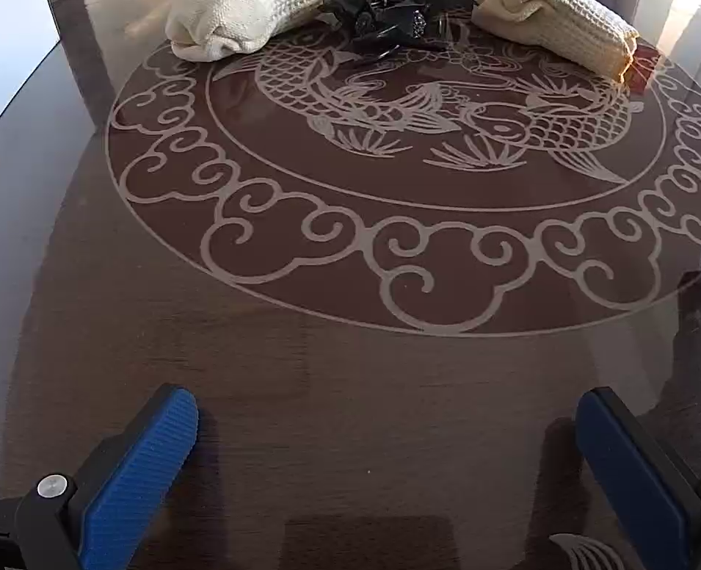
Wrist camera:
The spot at pixel column 358, row 319 has a depth from the camera of 13.2 cm.
Depth-wise, of the spot at pixel column 143, row 192 and the spot at pixel column 87, row 32, the nearer is the spot at pixel column 143, row 192.
From the viewpoint of this photo, the spot at pixel column 205, row 465 is 10.9 cm away.
The spot at pixel column 452, row 534 sits 9.7 cm from the camera.
Going straight from the spot at pixel column 87, row 397 to the spot at pixel column 474, row 499 covers 11.4 cm.
